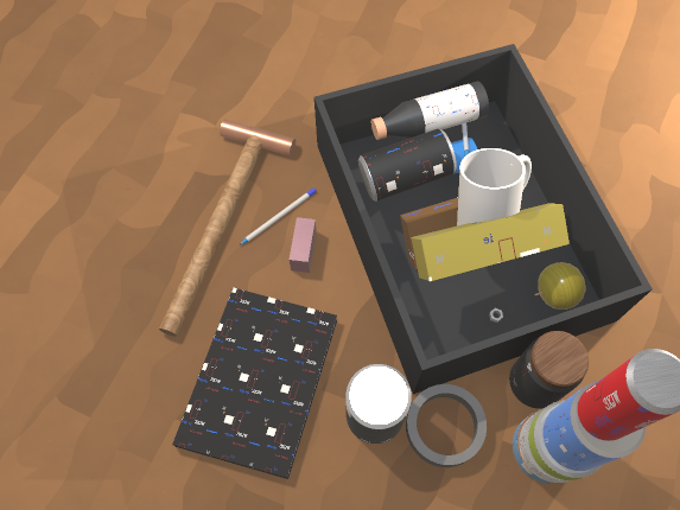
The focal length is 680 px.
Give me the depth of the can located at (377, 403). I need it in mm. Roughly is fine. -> Approx. 754mm
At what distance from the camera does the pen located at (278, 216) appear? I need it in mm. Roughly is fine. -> Approx. 969mm
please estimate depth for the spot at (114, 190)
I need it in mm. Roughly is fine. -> Approx. 998mm
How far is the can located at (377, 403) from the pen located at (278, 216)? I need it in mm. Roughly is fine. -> Approx. 335mm
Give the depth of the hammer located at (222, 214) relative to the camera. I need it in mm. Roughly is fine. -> Approx. 952mm
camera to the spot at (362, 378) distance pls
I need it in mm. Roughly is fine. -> Approx. 766mm
